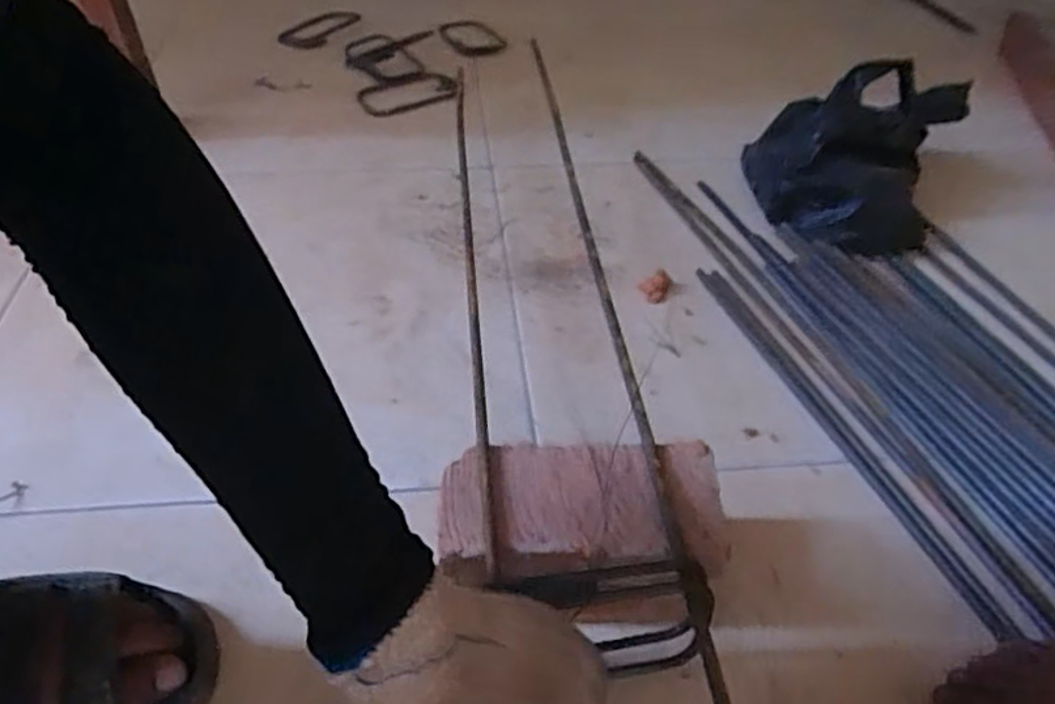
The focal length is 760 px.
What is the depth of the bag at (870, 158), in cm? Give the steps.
Edge pixels: (909, 60), (844, 252)
True size ≈ 22.9 cm
Apparent size = √((909 − 844)² + (252 − 60)²) = 203 px
Depth = focal length × true size ÷ apparent size = 760 × 22.9 ÷ 203 = 85.7 cm
